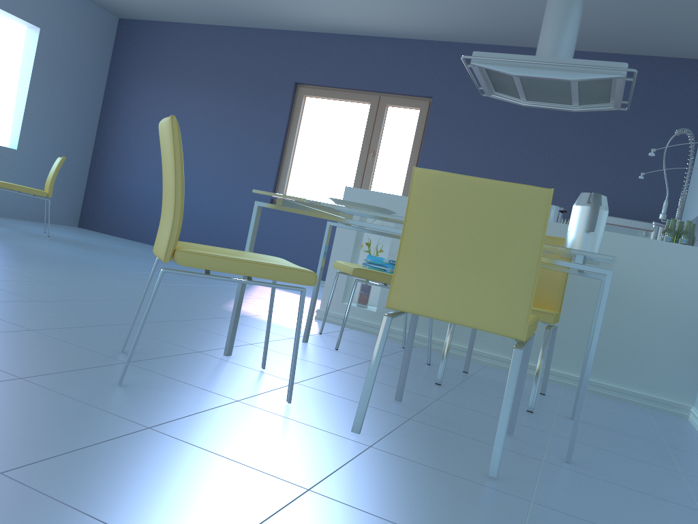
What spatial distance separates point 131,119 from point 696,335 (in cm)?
615

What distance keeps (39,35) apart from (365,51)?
3.36 meters

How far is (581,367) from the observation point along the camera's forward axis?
9.89 ft

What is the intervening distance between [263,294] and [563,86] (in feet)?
7.68

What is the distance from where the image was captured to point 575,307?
3.04m

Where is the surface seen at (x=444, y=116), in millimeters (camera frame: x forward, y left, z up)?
(5593, -880, 1347)

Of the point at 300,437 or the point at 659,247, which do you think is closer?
the point at 300,437

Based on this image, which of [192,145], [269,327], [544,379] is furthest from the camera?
[192,145]

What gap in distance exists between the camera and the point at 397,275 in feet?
5.18

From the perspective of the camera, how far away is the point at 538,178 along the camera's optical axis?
5.25m

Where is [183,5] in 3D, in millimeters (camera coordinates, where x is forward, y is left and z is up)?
(6159, 1691, 2615)

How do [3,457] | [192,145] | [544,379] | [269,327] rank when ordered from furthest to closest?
[192,145]
[544,379]
[269,327]
[3,457]

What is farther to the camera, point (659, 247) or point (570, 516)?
point (659, 247)

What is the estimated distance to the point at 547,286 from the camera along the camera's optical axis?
2.63m

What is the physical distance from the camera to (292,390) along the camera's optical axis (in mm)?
1683

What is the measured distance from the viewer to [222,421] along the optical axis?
4.72 ft

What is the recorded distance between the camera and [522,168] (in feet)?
17.4

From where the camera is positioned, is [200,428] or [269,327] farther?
[269,327]

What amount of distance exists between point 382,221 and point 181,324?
985 millimetres

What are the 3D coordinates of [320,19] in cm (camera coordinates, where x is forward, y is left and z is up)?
(574, 28, 230)

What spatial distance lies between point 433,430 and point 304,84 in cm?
509

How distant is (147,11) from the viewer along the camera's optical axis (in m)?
6.62

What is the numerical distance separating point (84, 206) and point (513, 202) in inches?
265
